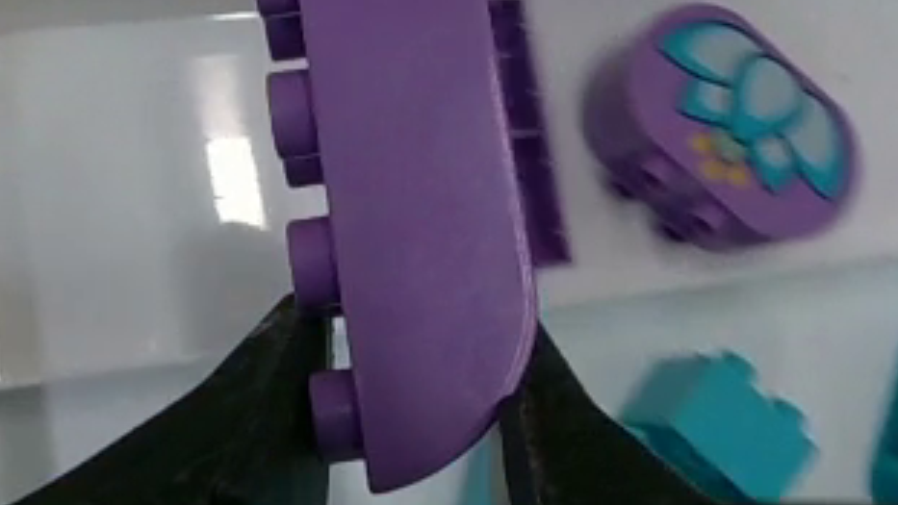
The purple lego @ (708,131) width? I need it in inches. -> Around 2.4 inches
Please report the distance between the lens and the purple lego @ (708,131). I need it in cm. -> Around 25.5 centimetres
